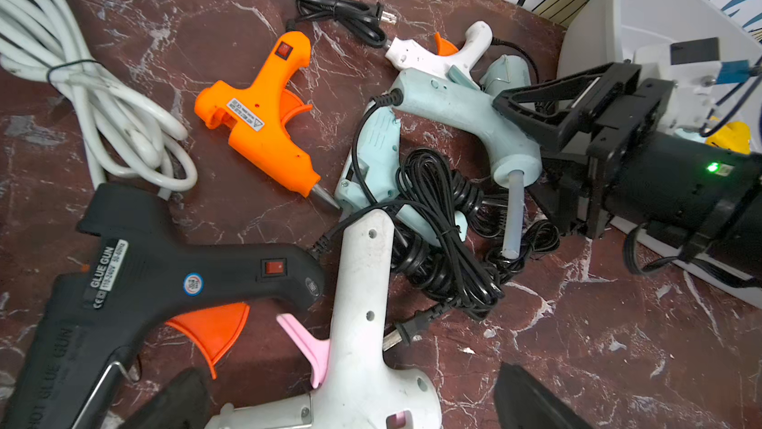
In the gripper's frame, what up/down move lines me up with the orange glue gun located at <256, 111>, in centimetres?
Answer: 4.4 centimetres up
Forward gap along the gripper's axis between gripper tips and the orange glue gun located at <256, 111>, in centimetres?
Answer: 17.1 centimetres
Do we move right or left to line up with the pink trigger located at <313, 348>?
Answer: left
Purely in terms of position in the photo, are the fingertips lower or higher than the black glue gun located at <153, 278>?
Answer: lower
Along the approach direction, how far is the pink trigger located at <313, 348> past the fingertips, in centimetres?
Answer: 7.2 centimetres
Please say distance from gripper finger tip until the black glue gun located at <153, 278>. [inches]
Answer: 5.1 inches
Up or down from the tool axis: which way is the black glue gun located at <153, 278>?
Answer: down
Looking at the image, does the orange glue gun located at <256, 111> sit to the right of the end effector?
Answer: no
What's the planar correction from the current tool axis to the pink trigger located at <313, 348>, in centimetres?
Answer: 2.4 centimetres left, then 7.4 centimetres down
